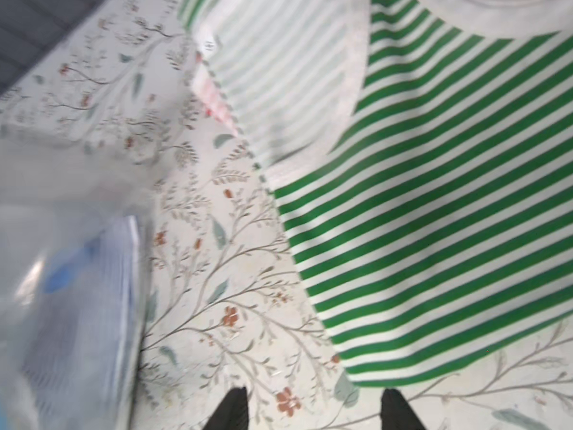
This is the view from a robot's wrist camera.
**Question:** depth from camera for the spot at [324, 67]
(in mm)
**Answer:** 186

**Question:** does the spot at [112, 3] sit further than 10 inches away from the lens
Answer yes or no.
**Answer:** Yes.

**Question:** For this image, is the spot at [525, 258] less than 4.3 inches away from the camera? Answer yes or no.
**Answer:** No.

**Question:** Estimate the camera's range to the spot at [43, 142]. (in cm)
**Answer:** 44.9

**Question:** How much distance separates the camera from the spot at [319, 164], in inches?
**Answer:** 7.4

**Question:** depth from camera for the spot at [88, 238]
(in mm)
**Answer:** 371

